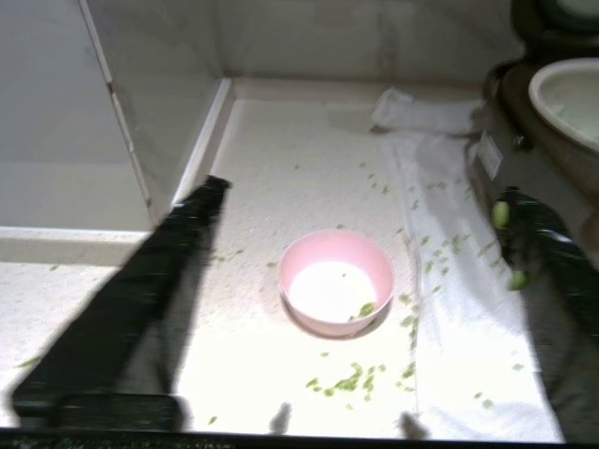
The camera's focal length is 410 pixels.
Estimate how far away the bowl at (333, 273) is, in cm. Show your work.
Actual size ≈ 12.3 cm
Edges: (313, 233), (361, 329)
Apparent size = √((361 - 313)² + (329 - 233)²) = 107 px
Distance from the camera = focal length × actual size / apparent size = 410 × 12.3 / 107 = 47.1 cm
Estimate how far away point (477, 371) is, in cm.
38.9
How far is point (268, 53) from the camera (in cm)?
73.9
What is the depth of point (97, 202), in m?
0.419
